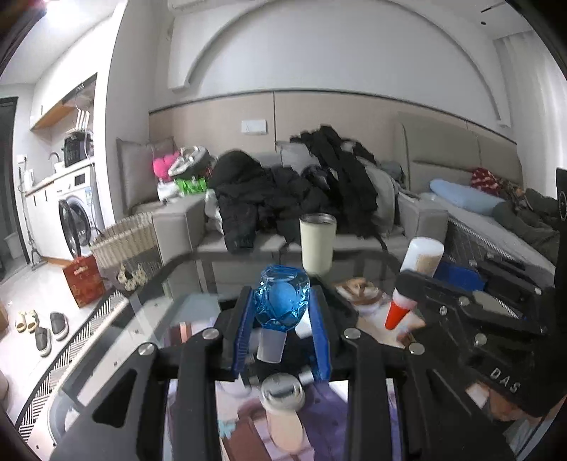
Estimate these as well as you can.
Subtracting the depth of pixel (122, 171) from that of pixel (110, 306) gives -16.7 cm.
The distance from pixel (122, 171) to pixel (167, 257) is 78.6 cm.
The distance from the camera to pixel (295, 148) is 118.8 cm.
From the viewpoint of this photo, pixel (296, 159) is 116.9 cm away.
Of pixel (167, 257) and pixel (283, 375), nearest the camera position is pixel (283, 375).
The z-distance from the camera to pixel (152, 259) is 105.5 cm.
